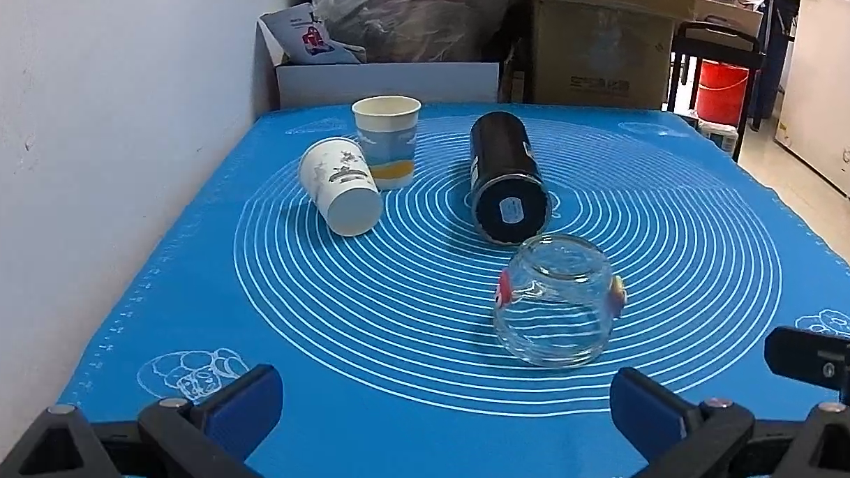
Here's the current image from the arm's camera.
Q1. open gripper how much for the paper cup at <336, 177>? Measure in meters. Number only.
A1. 0.055

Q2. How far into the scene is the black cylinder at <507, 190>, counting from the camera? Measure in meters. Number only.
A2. 0.413

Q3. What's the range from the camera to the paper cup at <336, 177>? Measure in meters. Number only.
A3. 0.427

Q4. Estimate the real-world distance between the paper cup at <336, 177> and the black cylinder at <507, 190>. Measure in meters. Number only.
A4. 0.142

